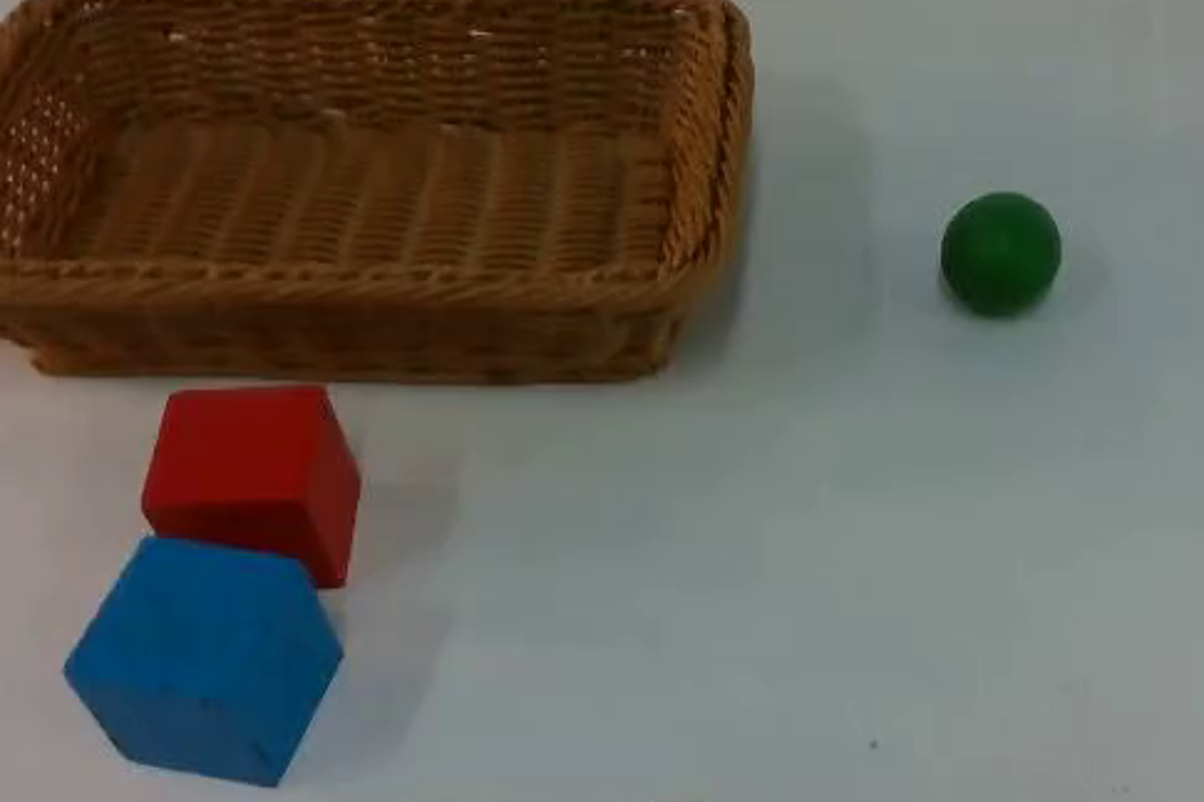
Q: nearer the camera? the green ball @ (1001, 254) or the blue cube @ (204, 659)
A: blue cube
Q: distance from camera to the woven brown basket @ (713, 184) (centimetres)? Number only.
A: 52.4
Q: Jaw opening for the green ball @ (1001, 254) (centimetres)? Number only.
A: 4.4
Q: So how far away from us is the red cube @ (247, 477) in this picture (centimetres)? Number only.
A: 45.9
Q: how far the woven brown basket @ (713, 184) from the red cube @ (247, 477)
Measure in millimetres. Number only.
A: 183
